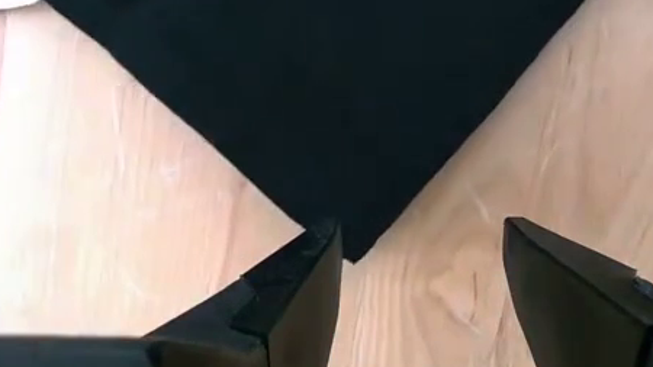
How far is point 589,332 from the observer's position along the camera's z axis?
0.222 ft

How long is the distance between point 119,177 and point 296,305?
134mm

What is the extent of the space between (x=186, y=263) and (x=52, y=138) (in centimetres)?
6.9

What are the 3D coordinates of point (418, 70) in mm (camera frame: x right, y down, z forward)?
(31, -38, 155)

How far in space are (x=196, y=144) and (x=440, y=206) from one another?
0.090 metres

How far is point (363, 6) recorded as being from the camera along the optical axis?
0.157 m

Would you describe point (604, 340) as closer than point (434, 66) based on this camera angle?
Yes

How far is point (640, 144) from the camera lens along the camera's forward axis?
0.472 ft

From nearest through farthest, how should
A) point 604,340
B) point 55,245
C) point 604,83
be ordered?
point 604,340
point 604,83
point 55,245

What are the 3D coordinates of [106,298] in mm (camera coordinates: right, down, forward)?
(-81, 42, 186)

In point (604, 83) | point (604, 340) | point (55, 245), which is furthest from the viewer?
point (55, 245)

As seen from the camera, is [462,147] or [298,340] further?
[462,147]

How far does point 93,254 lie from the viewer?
0.610 feet

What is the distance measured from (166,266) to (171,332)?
0.126 meters

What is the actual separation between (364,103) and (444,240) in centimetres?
5.4

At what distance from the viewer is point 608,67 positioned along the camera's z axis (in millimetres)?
144

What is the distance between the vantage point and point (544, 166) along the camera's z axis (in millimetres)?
151

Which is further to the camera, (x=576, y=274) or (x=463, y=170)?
(x=463, y=170)

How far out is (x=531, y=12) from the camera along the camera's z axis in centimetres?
14.6

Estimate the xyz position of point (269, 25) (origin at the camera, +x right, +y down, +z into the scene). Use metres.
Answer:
(-0.020, -0.055, 0.165)

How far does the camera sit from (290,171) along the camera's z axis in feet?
0.548

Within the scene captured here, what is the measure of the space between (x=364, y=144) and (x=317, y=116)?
0.019m

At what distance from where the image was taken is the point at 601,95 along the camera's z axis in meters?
0.145
